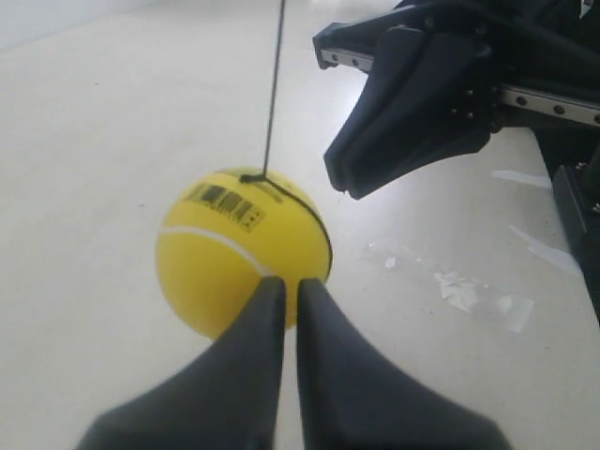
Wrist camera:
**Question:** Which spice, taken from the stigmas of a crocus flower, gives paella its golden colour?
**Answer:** Saffron

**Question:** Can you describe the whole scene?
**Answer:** A yellow ball with a curved white line and a barcode-like label has a dark cord running up from it. Two blurry black gripper fingers reach in from the bottom edge, and a black mechanical part with metal strips fills the upper right. The background is a plain, pale surface with some clear, shiny tape-like material on the right.

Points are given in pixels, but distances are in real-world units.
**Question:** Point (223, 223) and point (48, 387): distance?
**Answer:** Roughly 18.1 centimeters

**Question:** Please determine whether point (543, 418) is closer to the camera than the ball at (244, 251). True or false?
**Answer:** False

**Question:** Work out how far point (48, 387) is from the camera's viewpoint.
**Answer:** Roughly 24.2 centimeters

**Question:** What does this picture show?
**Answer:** A yellow ball with a dark cord attached is in front of a pale surface, with black gripper fingers at the bottom and another black mechanical part at the upper right.

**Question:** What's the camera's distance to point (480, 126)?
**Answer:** Roughly 18.4 centimeters

